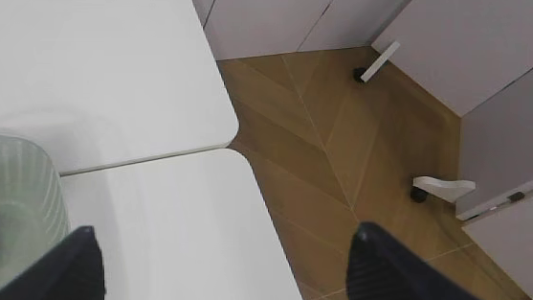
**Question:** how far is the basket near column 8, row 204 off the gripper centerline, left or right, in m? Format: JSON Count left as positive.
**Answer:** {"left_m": 0.190}

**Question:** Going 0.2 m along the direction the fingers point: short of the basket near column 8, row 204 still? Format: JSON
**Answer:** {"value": true}

